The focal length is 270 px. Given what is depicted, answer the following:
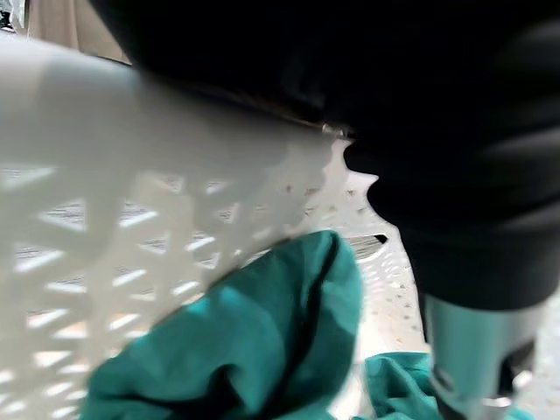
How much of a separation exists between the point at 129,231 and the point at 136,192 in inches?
0.40

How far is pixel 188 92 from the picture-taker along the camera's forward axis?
0.060 meters

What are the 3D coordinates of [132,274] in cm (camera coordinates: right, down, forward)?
(-4.0, 1.3, 7.2)

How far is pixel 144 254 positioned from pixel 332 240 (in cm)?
6.3

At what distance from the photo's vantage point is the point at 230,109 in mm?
68

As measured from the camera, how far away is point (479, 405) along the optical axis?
6.3 centimetres

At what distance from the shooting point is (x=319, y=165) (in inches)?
3.79

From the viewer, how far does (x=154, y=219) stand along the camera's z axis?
0.070 metres

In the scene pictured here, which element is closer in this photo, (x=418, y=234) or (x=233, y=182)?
(x=418, y=234)

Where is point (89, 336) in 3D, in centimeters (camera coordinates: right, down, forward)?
(-5.1, 2.9, 7.1)

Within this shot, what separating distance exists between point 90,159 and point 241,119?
0.035 meters

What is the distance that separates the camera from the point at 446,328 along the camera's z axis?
0.203ft

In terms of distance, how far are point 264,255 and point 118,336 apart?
49 mm

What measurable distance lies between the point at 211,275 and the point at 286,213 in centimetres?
3.4

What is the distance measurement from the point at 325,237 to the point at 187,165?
55 mm

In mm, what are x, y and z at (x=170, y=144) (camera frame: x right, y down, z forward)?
(-27, -19, 64)

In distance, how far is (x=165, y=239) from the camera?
0.074 meters

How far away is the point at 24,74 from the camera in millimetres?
44

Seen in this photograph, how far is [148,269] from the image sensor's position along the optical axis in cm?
7.5

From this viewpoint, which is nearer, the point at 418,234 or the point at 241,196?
the point at 418,234
